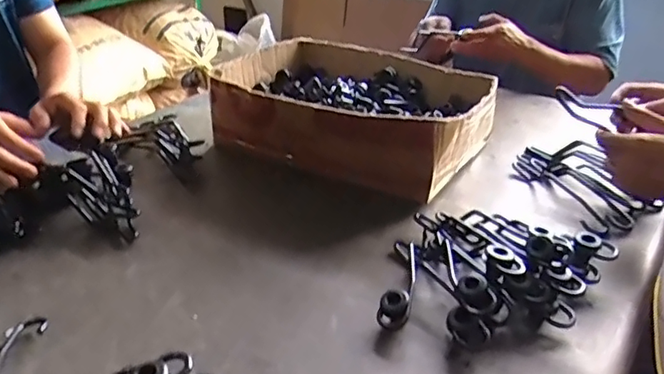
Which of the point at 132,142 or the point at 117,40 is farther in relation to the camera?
the point at 117,40

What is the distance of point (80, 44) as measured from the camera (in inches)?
76.23

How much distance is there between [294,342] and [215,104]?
0.498 meters

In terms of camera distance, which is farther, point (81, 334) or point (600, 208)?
point (600, 208)

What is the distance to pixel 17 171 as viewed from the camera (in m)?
0.749

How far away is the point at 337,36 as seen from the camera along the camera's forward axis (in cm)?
245.2

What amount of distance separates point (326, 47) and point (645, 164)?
618mm

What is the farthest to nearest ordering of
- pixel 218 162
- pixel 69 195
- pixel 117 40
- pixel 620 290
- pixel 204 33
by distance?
1. pixel 204 33
2. pixel 117 40
3. pixel 218 162
4. pixel 69 195
5. pixel 620 290

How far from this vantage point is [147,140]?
3.119ft

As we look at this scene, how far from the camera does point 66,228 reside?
29.74 inches

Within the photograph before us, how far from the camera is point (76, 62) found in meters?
1.040

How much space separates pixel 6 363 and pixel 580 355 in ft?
1.914

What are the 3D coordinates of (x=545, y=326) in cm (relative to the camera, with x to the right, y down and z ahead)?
(22.8, 14.9, 59.3)

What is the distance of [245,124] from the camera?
0.894 metres

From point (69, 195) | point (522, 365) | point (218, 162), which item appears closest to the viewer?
point (522, 365)

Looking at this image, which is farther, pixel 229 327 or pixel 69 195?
pixel 69 195

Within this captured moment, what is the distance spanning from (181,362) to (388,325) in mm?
228

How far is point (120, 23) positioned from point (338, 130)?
177.6cm

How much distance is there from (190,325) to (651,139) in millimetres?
624

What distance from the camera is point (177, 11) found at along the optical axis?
230.9 cm

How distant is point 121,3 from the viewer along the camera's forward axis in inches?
86.46

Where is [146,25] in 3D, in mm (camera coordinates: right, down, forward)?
(-759, -660, 2260)

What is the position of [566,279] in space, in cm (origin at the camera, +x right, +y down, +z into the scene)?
(25.5, 10.0, 60.1)
